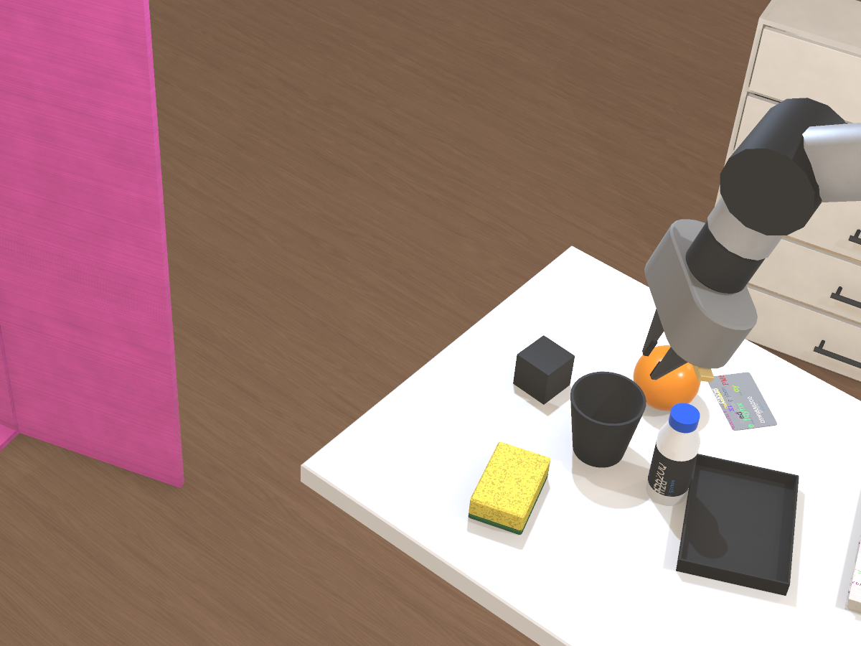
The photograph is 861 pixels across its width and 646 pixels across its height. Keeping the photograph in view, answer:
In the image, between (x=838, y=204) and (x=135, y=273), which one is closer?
(x=135, y=273)

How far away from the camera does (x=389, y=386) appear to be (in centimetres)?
299.2

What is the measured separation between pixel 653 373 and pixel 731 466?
43.8 centimetres

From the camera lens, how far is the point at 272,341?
306.7 centimetres

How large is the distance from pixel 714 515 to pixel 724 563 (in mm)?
65

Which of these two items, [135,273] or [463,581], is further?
[135,273]

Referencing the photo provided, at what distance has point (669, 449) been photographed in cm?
155.4

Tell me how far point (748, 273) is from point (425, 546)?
1.761 feet

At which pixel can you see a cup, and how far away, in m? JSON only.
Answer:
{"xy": [607, 407], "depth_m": 1.660}

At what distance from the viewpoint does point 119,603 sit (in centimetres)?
257.0

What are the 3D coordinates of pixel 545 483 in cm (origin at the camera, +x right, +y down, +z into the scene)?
(12.3, 17.1, 162.0)

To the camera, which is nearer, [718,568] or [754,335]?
[718,568]

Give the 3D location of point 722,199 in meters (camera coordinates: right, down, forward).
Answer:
(0.218, -0.092, 1.133)

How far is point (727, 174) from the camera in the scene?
1.09 meters

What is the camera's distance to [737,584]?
5.031 ft

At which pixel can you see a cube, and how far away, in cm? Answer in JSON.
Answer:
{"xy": [543, 370], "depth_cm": 168.1}

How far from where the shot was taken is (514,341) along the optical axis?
178.1 centimetres

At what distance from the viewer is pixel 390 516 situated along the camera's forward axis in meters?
1.57

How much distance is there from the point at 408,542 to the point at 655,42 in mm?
2692
